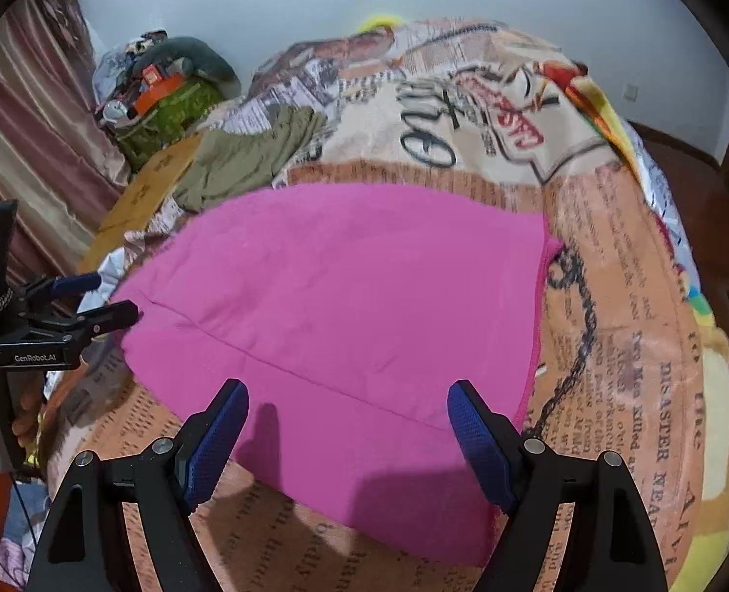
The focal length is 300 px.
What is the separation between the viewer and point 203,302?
169 mm

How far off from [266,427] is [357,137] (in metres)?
0.293

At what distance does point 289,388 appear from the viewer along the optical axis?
13.7 centimetres

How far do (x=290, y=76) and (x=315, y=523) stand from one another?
0.785 meters

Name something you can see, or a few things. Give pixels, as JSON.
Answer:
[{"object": "newspaper-print bedspread", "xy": [609, 287]}, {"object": "curtain", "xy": [38, 111]}]

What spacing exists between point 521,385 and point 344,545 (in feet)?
0.365

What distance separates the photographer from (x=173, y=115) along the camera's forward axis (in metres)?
1.098

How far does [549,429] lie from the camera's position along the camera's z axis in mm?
143

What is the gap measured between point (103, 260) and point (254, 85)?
59.5 centimetres

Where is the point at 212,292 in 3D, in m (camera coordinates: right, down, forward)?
(-0.096, -0.003, 0.174)

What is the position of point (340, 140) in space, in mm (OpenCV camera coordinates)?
(-24, -173, 303)

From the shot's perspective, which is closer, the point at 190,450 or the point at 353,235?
the point at 190,450

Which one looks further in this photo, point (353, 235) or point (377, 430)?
point (353, 235)

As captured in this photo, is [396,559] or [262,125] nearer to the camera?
[396,559]

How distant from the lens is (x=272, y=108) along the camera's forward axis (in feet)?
1.797

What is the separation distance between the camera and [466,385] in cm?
10.2

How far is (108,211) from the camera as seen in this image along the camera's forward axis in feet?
3.947

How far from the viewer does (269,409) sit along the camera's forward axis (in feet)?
0.424
